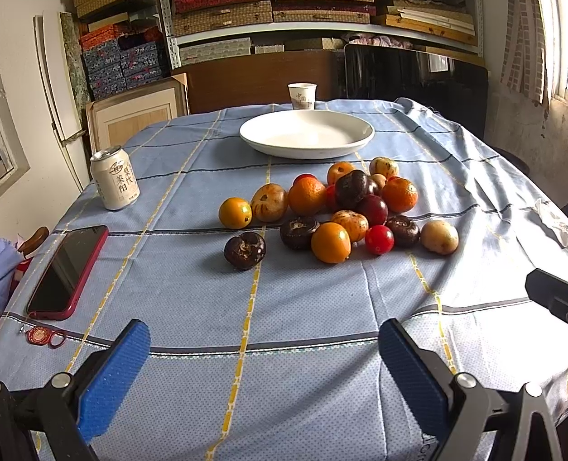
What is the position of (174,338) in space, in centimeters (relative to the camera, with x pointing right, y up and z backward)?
(-8.9, -8.8, -20.4)

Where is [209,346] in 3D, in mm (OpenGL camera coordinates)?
(-57, -89, -195)

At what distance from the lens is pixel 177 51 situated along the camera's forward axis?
1.236 m

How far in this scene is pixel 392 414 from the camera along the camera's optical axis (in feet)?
0.433

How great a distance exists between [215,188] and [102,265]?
0.652ft

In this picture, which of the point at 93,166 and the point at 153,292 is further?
the point at 93,166

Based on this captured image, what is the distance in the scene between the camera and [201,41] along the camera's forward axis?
1.246 meters

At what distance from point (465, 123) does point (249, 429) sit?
1.893 m

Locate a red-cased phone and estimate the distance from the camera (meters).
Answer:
[69,270], 0.266 meters

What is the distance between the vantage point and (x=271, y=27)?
1.202 meters

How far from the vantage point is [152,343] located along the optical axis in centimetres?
20.0

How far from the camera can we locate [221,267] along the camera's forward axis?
0.276 metres

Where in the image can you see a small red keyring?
(41, 336)

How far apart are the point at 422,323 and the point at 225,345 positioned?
0.486ft

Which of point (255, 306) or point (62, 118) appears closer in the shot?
point (255, 306)

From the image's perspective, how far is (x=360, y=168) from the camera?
43.7 cm

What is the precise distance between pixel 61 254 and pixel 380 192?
0.437 metres

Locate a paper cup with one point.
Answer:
(302, 96)

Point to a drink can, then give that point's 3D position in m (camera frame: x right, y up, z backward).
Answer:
(115,178), at (-0.246, 0.081, -0.352)

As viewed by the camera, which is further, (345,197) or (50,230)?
(50,230)

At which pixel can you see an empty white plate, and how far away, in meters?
(306, 133), 0.565 meters

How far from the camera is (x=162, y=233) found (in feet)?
1.072
